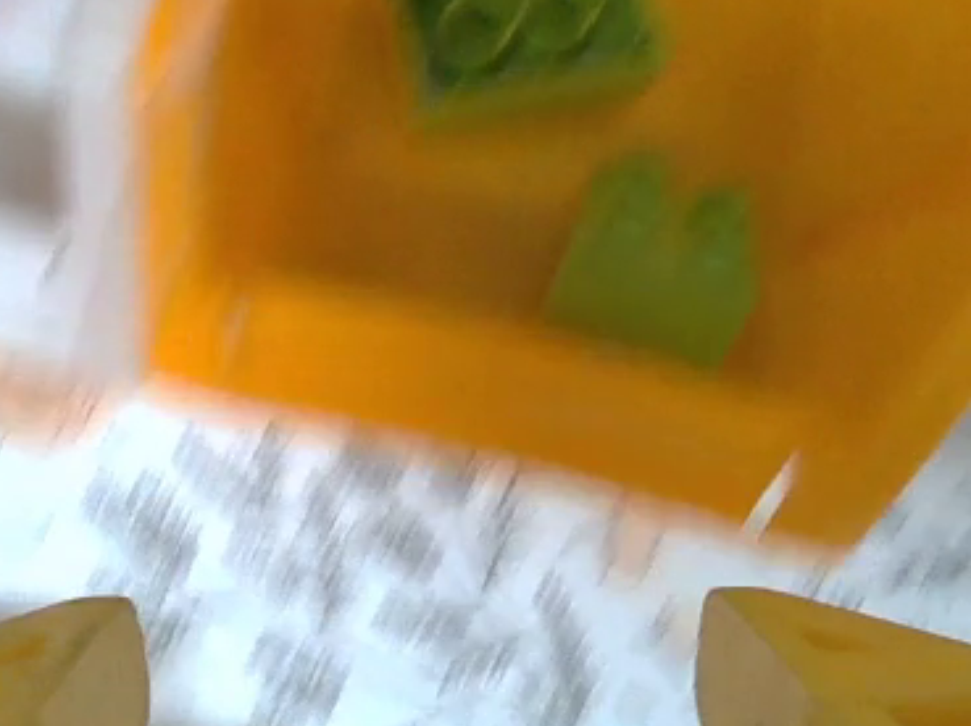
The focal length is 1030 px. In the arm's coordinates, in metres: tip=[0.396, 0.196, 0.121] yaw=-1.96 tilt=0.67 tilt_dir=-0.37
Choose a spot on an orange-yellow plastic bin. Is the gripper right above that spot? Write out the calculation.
Orange-yellow plastic bin: at (956, 145)
Where the gripper would land: (424, 563)
Offset right in the image ~ 0.077 m
Offset up in the image ~ 0.058 m
Image right, in the arm's axes = (cos(yaw), sin(yaw)) = (cos(-1.96), sin(-1.96)) = (-0.379, -0.925)
Image up, in the arm's axes = (-sin(yaw), cos(yaw)) = (0.925, -0.379)
Move = offset right * image right + offset up * image up = 0.077 * (-0.379, -0.925) + 0.058 * (0.925, -0.379) = (0.024, -0.093) m
Goal = tip + move = (0.396, 0.196) + (0.024, -0.093) = (0.420, 0.103) m
Distance to move = sqrt(0.024**2 + (-0.093)**2) = 0.096 m
Lined up (within 0.02 m)? 0.096 >= 0.02, so no
